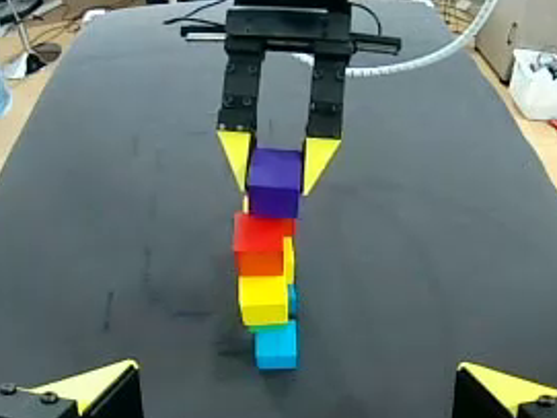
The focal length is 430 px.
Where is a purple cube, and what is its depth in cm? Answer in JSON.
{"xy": [272, 169], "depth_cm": 25.3}
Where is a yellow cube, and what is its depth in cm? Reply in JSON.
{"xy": [264, 295], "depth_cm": 27.4}
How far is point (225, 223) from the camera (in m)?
0.421
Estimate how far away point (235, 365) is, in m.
0.330
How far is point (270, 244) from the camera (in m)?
0.264
